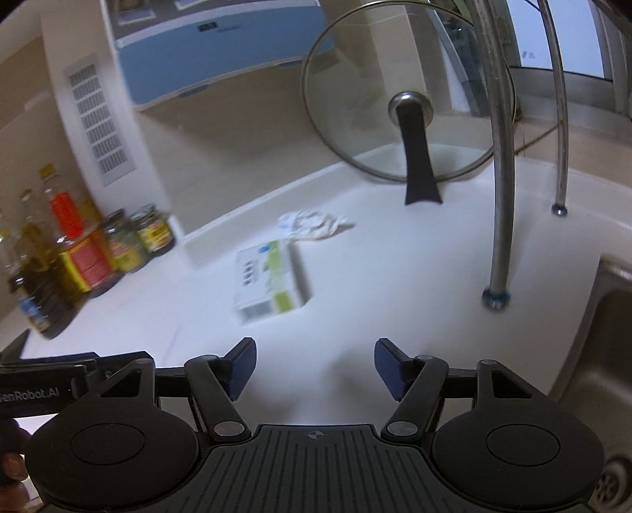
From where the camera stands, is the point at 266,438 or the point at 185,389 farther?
the point at 185,389

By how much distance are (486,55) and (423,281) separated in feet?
0.720

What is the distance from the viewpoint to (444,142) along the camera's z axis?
1.571 feet

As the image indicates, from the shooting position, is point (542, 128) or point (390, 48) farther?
point (390, 48)

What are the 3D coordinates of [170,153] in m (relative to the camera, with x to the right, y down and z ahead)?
(-0.202, -0.171, 0.359)

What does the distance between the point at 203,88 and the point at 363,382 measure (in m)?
0.368

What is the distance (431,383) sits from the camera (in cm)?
7.6

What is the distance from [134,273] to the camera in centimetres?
52.1

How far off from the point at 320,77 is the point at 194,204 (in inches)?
12.01

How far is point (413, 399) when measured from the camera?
0.069m

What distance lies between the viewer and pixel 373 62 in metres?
0.477

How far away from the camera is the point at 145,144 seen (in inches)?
13.18

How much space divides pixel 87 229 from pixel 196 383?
561mm

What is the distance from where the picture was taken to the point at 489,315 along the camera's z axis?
0.225m

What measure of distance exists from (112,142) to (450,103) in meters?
0.690

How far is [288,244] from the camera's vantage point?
42.7 cm

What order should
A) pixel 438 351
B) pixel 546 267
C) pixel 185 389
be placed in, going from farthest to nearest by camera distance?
pixel 546 267
pixel 438 351
pixel 185 389

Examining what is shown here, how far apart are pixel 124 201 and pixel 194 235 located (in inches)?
10.60

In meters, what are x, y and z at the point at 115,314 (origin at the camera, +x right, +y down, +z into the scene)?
(-0.325, 0.067, 0.406)

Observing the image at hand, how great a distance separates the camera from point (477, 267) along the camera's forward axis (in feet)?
0.914

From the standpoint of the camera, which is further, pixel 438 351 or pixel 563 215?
pixel 563 215

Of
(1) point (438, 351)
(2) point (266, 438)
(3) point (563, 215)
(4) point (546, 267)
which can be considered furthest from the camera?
(3) point (563, 215)

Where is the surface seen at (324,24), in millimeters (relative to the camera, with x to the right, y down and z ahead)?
(17, -376, 326)
